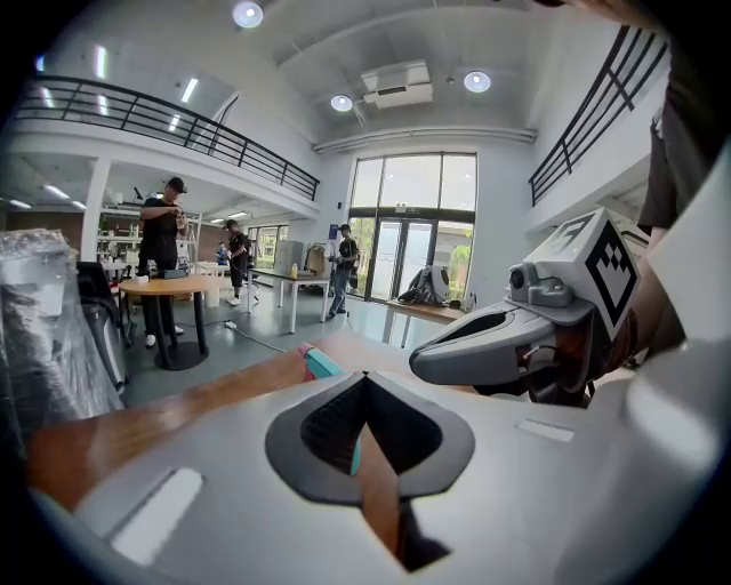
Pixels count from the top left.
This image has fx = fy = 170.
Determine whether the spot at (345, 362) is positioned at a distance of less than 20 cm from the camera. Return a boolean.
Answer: false
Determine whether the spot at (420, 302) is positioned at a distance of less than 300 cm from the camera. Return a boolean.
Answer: true
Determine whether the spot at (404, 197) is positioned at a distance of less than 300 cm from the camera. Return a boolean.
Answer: false
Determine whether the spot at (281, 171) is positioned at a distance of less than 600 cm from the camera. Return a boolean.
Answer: true
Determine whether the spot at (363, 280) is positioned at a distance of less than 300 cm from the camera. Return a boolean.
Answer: false
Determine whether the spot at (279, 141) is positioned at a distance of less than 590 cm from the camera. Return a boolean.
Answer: true
